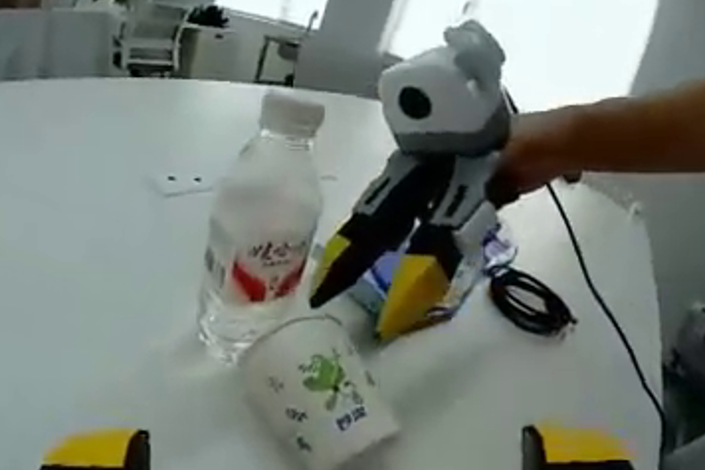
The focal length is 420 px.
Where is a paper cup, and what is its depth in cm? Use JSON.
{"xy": [321, 395], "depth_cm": 20.1}
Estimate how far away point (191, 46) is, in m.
2.980
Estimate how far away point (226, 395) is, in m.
0.245
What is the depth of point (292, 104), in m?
0.193
